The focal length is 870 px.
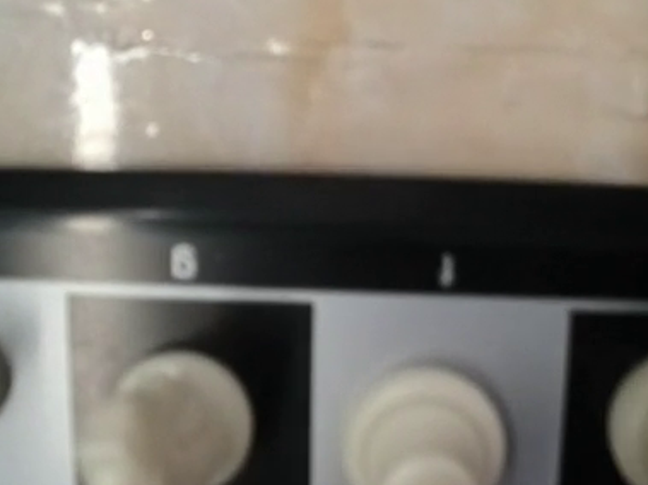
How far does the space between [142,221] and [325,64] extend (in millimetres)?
34

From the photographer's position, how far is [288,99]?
0.12 meters

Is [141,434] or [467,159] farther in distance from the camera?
[467,159]

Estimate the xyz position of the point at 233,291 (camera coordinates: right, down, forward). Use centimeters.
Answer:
(-1.1, 0.6, 10.7)

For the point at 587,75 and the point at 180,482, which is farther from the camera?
the point at 587,75

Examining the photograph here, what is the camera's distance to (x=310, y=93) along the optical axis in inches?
4.75

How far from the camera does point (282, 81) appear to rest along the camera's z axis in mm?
121

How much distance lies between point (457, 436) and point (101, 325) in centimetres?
4.6

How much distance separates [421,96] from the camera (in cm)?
12.0

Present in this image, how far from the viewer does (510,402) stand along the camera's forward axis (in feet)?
0.35

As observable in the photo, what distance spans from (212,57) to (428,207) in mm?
39

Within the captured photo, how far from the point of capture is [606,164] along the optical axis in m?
0.12

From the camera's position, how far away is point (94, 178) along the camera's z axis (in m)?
0.11

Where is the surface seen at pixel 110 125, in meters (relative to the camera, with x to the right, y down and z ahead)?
(-0.031, -0.017, 0.123)

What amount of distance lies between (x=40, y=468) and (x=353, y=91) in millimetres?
66

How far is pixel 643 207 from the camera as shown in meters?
0.10

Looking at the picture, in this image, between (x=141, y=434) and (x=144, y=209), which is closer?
(x=141, y=434)

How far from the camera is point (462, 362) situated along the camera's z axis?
0.11 metres

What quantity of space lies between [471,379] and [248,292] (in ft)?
0.10

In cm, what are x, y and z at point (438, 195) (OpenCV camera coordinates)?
(1.4, -0.6, 10.6)

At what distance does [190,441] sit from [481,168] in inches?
2.16
